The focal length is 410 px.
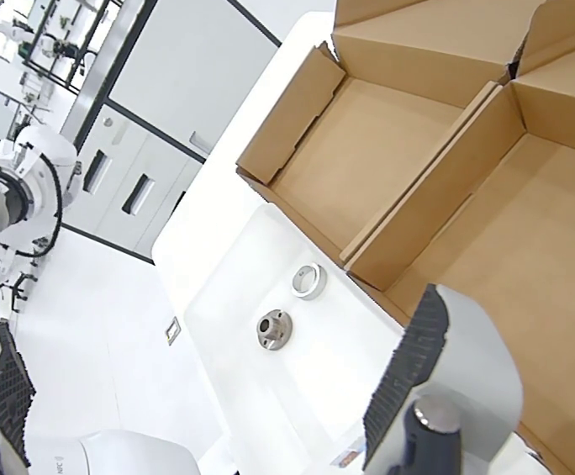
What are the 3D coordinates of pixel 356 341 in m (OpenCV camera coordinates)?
(0.072, 0.117, 0.451)

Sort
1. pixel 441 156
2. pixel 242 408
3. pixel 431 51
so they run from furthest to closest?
pixel 242 408 → pixel 431 51 → pixel 441 156

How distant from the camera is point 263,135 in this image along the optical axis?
65.8 cm

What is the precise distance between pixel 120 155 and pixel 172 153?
142 millimetres

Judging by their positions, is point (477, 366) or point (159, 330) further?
point (159, 330)

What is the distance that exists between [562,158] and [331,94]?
358 mm

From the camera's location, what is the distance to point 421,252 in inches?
17.64

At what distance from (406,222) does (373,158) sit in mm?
160

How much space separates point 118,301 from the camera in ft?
8.987

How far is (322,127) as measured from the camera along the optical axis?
661mm

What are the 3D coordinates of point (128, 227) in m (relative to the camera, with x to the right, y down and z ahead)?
(-0.468, -0.030, 1.121)

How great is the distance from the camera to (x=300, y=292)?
0.533m

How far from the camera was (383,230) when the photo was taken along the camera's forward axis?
0.417 m

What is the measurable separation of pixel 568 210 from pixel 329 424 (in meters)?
0.301

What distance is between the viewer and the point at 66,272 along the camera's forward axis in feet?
13.061

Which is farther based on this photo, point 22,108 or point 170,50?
point 22,108

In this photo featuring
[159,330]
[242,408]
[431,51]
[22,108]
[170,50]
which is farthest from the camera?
[22,108]

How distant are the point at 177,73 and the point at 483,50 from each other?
2.638 feet

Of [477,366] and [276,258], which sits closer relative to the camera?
[477,366]

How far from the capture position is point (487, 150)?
42.3 cm

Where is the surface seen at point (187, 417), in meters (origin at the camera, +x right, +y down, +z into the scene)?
(-0.460, 0.809, 1.678)

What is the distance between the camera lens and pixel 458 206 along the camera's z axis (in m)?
0.441

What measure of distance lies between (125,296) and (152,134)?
76.97 inches
